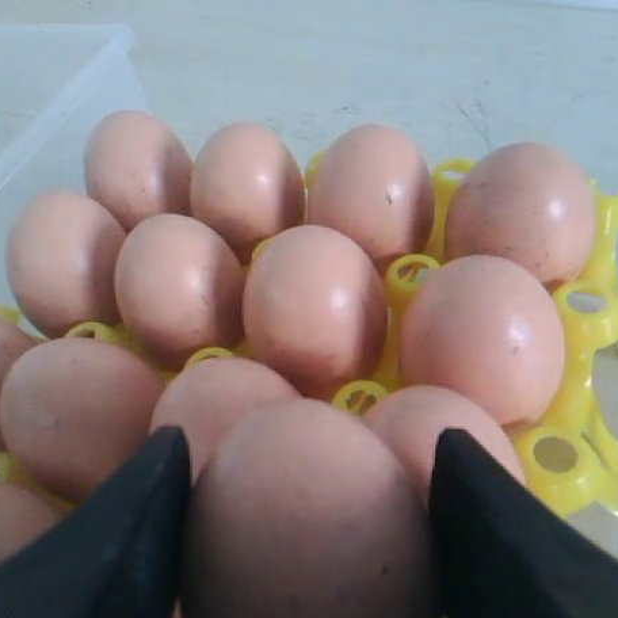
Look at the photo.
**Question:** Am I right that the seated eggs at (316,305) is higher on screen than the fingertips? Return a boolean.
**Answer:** True.

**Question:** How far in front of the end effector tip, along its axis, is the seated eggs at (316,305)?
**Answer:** It's 5.8 cm.

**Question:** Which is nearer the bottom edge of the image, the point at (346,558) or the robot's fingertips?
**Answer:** The point at (346,558) is closer to the bottom edge than the robot's fingertips.

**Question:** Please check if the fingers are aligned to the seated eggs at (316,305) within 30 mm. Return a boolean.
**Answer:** true

